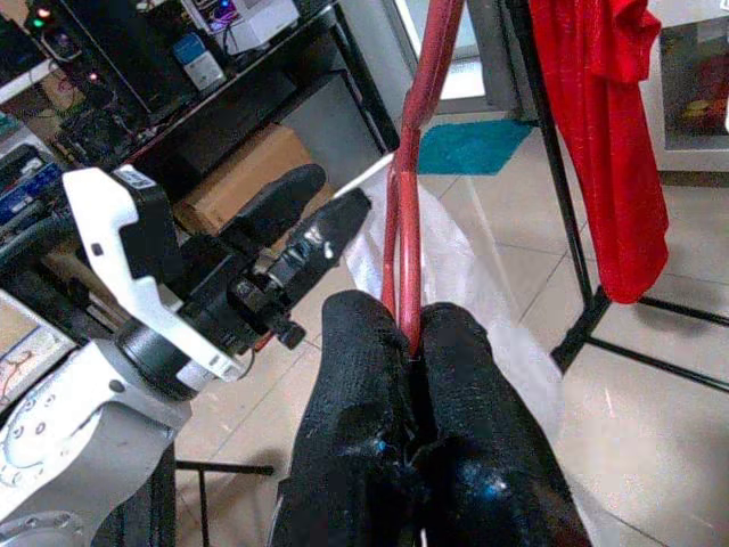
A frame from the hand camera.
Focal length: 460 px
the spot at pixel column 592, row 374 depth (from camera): 0.919 m
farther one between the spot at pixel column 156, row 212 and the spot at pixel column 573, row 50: the spot at pixel column 573, row 50
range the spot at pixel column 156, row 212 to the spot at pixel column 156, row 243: 0.012 m
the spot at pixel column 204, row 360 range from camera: 0.206 m
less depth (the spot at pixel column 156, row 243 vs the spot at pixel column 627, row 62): the spot at pixel column 156, row 243
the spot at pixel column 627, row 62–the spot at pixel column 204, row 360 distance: 0.556 m
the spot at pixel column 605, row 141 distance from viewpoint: 0.620 m
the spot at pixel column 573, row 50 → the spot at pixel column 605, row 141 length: 0.127 m
